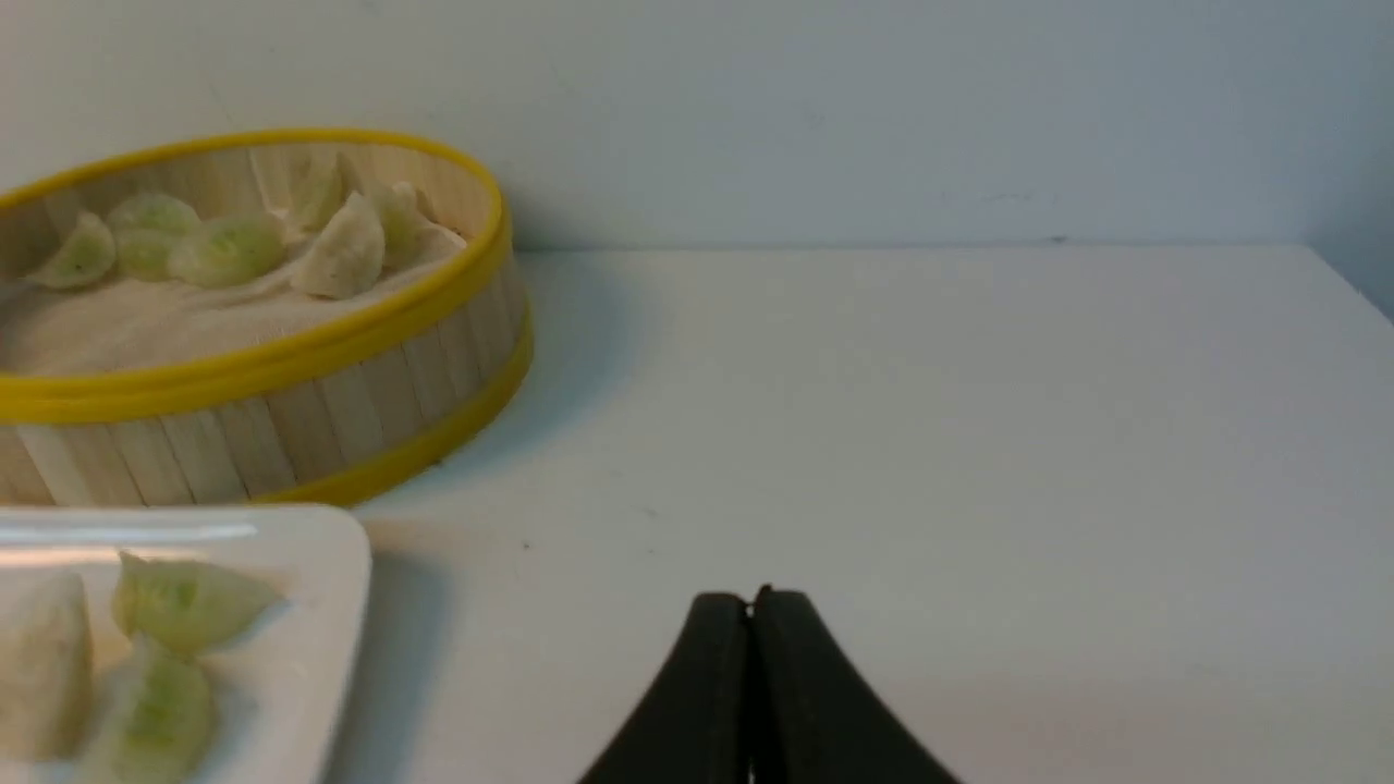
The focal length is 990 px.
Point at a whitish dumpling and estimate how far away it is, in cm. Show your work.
Location: (335, 273)
Opposite edges: (319, 295), (377, 218)
Span in the image = sqrt((377 - 319)^2 + (295 - 218)^2) = 96 px
Real span ≈ 5.1 cm
Distance from the camera = focal length * real span / span in the image = 990 * 5.1 / 96 = 52.6 cm
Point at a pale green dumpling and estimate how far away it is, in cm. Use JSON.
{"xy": [186, 602], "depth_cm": 33.6}
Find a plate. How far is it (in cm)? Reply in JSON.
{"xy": [278, 671], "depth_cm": 32.4}
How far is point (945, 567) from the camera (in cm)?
35.9
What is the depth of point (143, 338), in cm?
46.0
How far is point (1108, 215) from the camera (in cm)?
57.1
